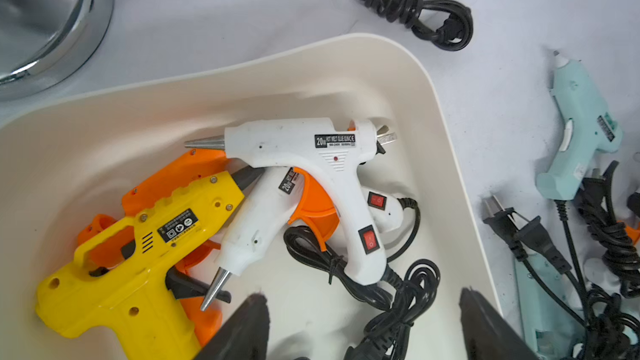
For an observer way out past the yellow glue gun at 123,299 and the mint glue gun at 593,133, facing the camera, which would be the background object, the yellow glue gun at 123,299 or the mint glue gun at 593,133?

The yellow glue gun

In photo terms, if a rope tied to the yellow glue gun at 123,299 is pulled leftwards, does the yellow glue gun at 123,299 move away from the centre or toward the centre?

Away from the centre

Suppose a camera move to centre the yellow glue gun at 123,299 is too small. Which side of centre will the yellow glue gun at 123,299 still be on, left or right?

Left

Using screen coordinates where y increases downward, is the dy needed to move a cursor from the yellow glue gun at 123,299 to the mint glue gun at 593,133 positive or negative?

Negative

